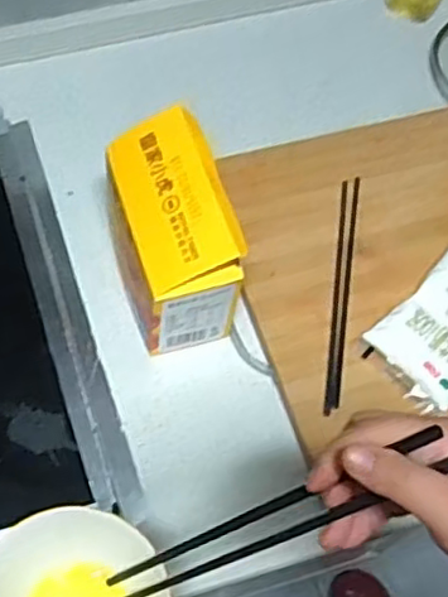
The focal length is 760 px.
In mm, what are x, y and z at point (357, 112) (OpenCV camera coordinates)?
(145, -203, 864)

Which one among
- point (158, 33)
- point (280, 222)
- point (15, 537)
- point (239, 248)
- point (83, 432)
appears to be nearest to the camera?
point (15, 537)

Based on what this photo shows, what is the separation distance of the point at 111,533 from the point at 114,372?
0.209 meters

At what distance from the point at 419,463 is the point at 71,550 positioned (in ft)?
0.772

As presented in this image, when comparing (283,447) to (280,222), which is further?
(280,222)

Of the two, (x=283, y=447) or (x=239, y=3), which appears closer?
(x=283, y=447)

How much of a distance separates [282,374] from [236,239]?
14.9 cm

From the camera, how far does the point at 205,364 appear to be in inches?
27.05

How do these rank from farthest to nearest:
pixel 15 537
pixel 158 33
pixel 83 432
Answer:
pixel 158 33, pixel 83 432, pixel 15 537

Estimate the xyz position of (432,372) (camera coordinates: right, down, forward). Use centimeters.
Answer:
(17.4, 6.4, 66.2)

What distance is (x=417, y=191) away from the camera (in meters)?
0.768

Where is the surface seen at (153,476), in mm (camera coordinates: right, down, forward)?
(-59, 149, 631)

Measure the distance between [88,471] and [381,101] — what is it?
0.519m

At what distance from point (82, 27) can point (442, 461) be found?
64.5 centimetres

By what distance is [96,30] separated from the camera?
2.737 feet

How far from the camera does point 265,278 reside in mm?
712

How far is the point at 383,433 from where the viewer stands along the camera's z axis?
0.373m

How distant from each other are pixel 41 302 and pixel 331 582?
2.827ft

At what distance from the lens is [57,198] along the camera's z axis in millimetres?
757

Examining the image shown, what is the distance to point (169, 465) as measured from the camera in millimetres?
639

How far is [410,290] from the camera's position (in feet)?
2.317

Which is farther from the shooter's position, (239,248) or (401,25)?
(401,25)

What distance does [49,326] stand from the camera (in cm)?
67.8
